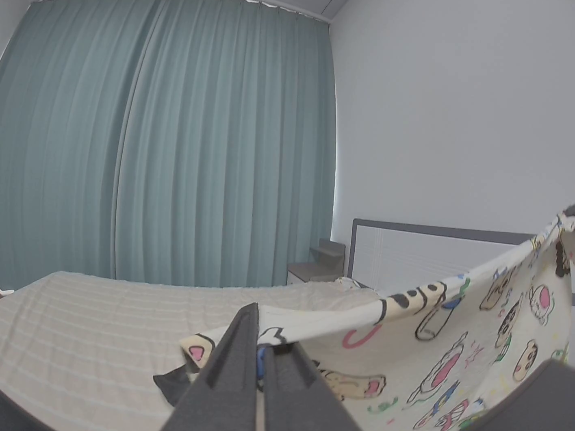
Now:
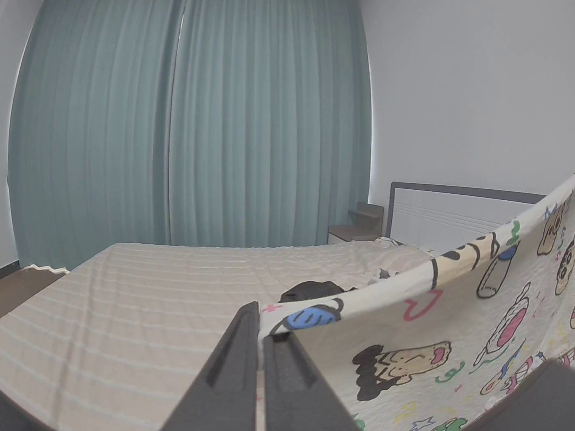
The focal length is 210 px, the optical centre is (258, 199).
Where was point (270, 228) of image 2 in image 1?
[222, 264]
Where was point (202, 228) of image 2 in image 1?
[149, 261]
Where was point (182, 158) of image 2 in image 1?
[133, 186]
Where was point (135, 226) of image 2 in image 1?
[82, 254]
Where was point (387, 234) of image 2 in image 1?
[348, 274]
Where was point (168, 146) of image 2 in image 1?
[119, 172]
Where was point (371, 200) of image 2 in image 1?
[333, 238]
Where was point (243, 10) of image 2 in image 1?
[211, 38]
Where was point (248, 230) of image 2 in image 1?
[197, 265]
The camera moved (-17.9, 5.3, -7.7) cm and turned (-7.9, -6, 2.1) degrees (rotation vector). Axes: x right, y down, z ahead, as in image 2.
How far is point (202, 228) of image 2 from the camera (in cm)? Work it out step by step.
Same point in image 1: (149, 261)
Lens distortion: too large to triangulate
Estimated depth ~ 152.8 cm
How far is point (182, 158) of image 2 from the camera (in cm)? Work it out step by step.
Same point in image 1: (133, 186)
Lens distortion: too large to triangulate
Estimated depth ~ 144.4 cm
